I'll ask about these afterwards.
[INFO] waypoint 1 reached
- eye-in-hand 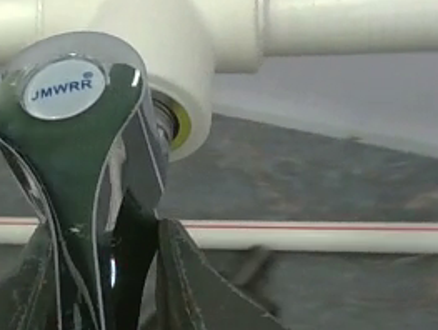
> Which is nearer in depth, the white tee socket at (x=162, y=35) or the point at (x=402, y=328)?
The white tee socket at (x=162, y=35)
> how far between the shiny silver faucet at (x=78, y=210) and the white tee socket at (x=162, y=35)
66 millimetres
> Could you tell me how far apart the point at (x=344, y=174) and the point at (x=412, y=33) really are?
469 millimetres
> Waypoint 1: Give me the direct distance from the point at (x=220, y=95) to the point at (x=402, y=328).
299 millimetres
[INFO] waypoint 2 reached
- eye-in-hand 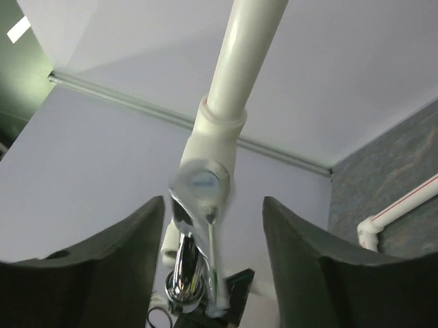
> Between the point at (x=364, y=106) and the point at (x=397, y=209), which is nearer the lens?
The point at (x=397, y=209)
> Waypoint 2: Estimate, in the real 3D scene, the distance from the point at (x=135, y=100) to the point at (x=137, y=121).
70 millimetres
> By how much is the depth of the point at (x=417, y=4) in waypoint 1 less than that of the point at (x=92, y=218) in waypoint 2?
555 millimetres
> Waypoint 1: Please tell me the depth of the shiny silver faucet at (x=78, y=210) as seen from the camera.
114 millimetres
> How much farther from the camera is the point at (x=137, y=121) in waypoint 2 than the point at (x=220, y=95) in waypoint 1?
154 millimetres
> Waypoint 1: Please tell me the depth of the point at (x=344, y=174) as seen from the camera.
635 millimetres
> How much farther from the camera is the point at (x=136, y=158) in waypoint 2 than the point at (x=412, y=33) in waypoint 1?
638 millimetres
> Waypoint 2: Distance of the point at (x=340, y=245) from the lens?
81 millimetres
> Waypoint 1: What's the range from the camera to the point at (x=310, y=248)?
576 millimetres
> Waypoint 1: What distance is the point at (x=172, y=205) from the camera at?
622 millimetres
